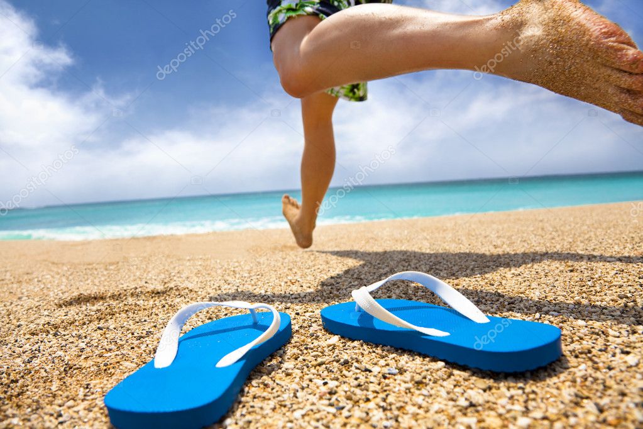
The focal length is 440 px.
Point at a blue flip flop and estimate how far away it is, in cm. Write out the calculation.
Location: (445, 327)
Endpoints: (322, 310), (560, 350)
Apparent size = √((560 - 322)² + (350 - 310)²) = 241 px
True size ≈ 24.2 cm
Distance from the camera = focal length · true size / apparent size = 440 · 24.2 / 241 = 44.2 cm
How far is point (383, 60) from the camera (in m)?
0.533
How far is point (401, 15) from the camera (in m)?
0.527
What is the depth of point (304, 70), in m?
0.595
